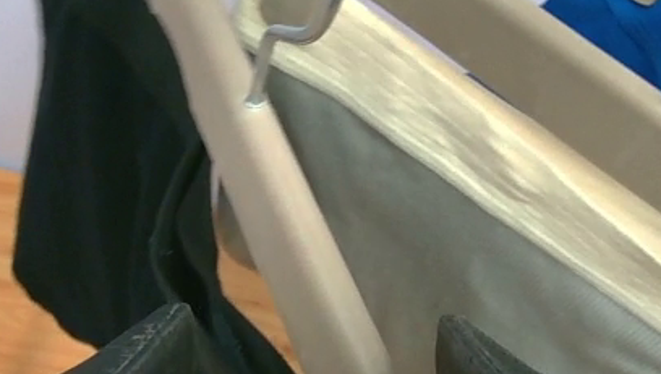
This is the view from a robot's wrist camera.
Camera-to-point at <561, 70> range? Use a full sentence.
The point at <561, 70> appears at a camera distance of 19.7cm.
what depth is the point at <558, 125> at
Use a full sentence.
In camera coordinates, the point at <558, 125> has a depth of 20.6cm.
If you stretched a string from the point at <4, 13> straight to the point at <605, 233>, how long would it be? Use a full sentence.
The point at <4, 13> and the point at <605, 233> sit about 51.5cm from each other.
